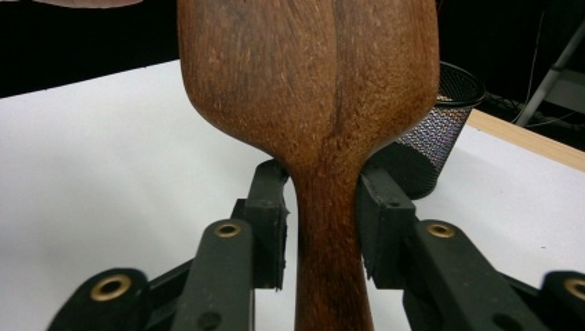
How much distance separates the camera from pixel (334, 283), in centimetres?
~7.1 cm.
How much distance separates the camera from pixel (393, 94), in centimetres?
~7.0 cm.
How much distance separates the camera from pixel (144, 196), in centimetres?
~25.0 cm.
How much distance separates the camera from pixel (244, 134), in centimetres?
~7.2 cm.
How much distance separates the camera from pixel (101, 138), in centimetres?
~30.6 cm.
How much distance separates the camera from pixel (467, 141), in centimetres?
~34.1 cm.
